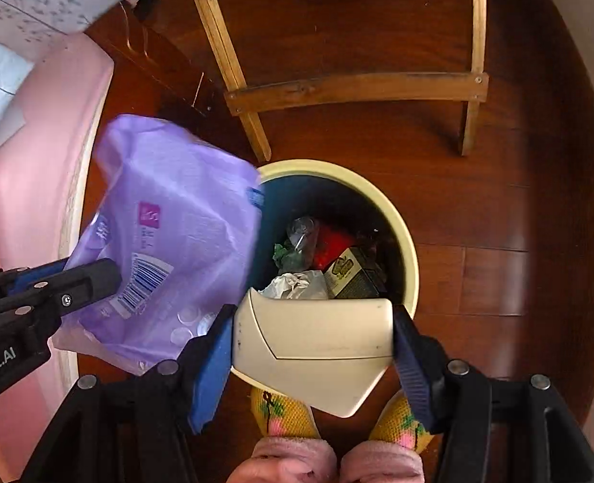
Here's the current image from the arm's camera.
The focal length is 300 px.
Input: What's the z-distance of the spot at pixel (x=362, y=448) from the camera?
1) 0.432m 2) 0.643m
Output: 1
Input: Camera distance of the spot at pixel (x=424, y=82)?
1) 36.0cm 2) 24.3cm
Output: 1
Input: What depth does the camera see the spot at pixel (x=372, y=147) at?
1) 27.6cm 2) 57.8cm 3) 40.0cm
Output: 2
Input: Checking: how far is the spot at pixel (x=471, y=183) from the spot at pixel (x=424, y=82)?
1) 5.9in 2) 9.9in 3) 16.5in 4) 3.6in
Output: 2
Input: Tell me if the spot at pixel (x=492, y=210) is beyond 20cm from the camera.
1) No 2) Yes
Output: 2
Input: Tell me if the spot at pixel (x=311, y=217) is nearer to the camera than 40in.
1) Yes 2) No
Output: 1
